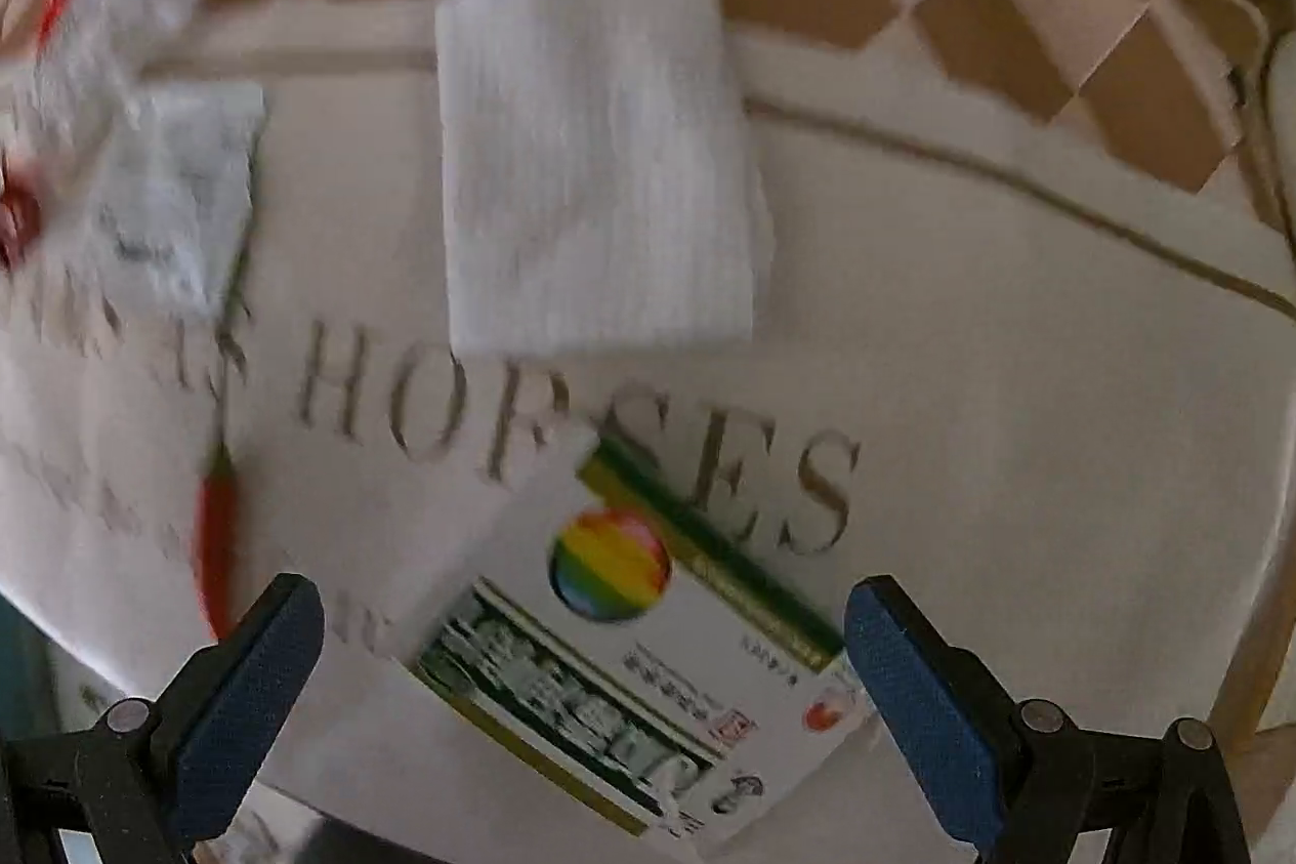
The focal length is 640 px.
Which is smaller in the real world: the rainbow box at (639, 635) or the rainbow circle?
A: the rainbow circle B: the rainbow box
A
quick one: does the rainbow box at (639, 635) move right or left to get to the red chilli?
A: left B: right
A
So in this shot, is the red chilli right or left of the rainbow circle?
A: right B: left
B
